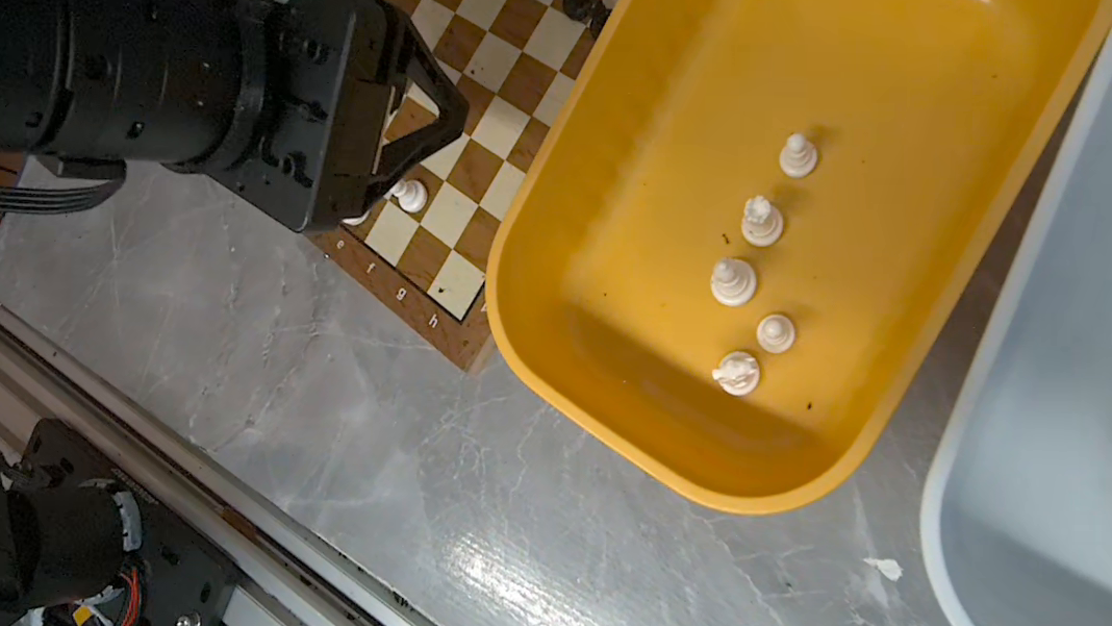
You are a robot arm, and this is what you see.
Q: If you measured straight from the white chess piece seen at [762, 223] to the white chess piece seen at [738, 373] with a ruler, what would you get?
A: Estimated: 2.5 in.
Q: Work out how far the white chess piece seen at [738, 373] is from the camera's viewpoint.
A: I'd say 11.8 in.
